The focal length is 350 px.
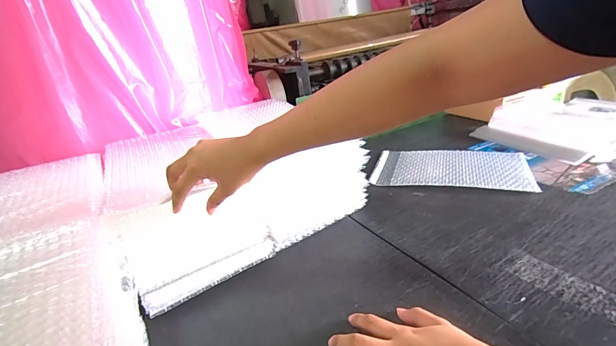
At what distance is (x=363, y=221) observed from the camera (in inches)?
23.06

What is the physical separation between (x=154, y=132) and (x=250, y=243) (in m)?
0.334

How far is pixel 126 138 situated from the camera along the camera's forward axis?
680 millimetres

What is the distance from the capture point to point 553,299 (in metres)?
0.394

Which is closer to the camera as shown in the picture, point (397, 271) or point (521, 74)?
point (521, 74)

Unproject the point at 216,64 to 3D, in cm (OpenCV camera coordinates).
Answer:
(-20.6, -24.5, 78.4)

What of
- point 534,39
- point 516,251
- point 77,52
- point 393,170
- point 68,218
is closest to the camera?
point 534,39

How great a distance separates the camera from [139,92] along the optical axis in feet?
2.165

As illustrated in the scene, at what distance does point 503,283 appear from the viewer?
0.424 meters

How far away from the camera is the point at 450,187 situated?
25.72 inches

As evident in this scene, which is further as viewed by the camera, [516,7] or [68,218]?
[68,218]

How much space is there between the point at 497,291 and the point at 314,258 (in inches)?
9.45

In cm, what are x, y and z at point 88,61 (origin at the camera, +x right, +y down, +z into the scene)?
(-38.4, -19.5, 60.9)

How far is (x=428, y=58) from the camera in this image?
0.977 ft

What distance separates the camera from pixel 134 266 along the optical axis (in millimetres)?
438

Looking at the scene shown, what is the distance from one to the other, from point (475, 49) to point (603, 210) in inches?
17.63

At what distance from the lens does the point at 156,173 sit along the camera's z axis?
54.5 centimetres

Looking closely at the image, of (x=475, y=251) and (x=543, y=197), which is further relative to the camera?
(x=543, y=197)

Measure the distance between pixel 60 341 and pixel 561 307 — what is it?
471 mm

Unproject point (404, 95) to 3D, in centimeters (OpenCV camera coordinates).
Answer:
(8.7, -7.0, 31.4)

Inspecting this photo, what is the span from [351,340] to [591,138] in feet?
2.847

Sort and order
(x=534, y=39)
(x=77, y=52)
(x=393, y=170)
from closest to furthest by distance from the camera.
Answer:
(x=534, y=39)
(x=77, y=52)
(x=393, y=170)

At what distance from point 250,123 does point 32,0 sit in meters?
0.383
